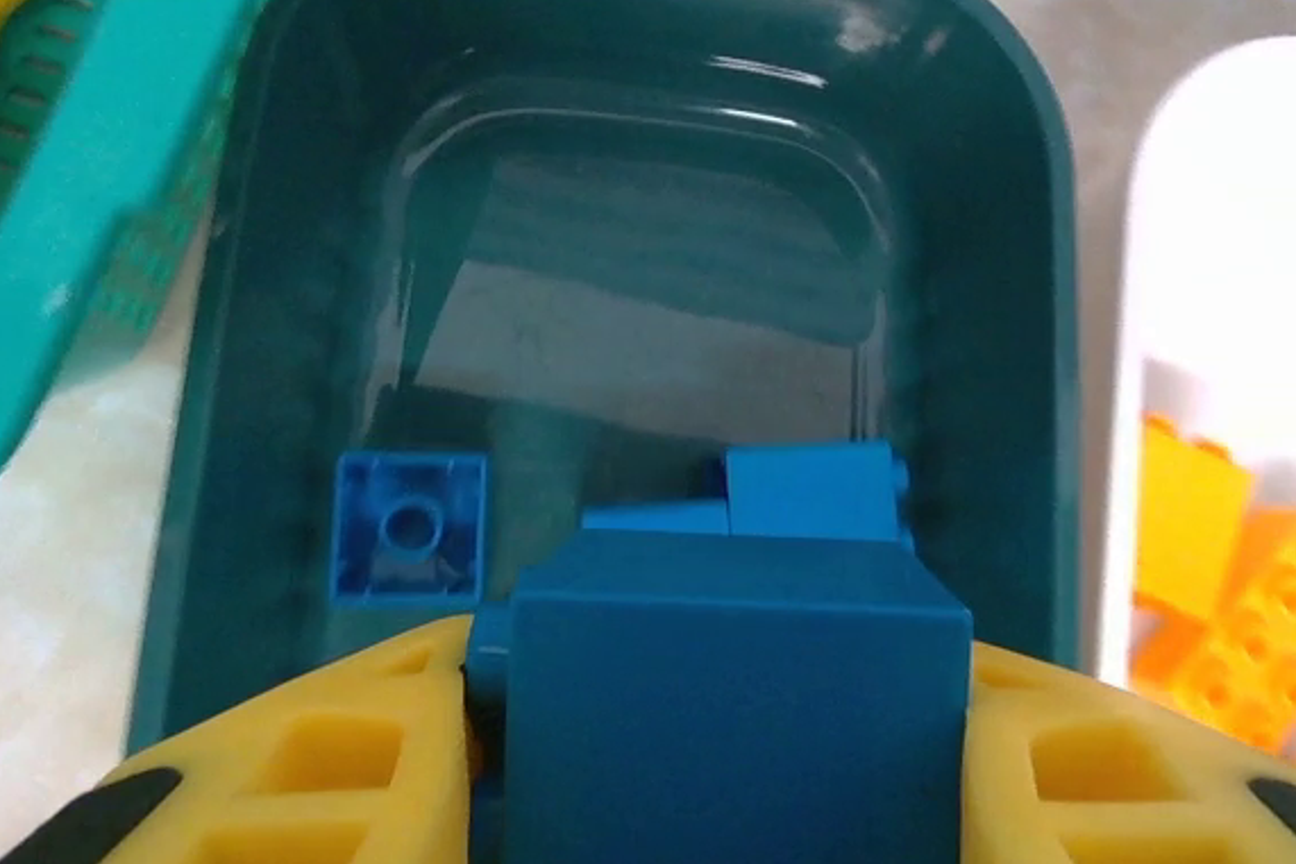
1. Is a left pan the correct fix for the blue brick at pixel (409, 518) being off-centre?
yes
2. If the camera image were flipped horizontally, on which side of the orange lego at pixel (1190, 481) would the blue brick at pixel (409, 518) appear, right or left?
right
